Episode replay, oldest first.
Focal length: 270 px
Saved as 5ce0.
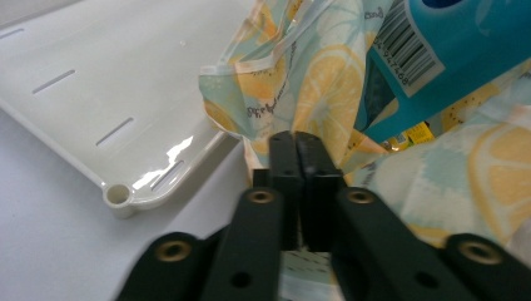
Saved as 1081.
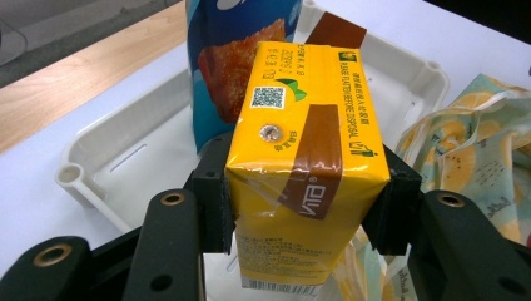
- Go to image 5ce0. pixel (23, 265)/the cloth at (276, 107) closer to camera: The cloth at (276, 107).
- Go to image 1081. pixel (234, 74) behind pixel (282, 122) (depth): 10 cm.
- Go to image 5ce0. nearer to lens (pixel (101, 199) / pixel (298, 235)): Pixel (298, 235).
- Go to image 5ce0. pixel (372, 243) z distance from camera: 6 cm.
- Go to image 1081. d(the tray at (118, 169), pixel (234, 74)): 12 cm.
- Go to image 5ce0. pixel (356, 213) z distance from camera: 7 cm.
